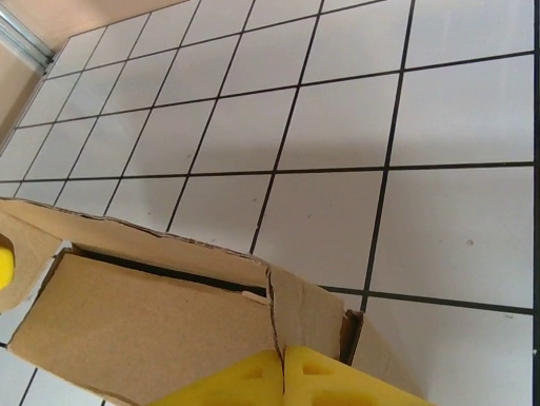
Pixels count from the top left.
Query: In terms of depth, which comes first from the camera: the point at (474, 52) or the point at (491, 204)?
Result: The point at (491, 204).
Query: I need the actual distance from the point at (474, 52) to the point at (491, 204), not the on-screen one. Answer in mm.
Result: 141 mm.
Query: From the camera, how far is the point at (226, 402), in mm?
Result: 69 mm.
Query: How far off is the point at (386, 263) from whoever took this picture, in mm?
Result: 284 mm.
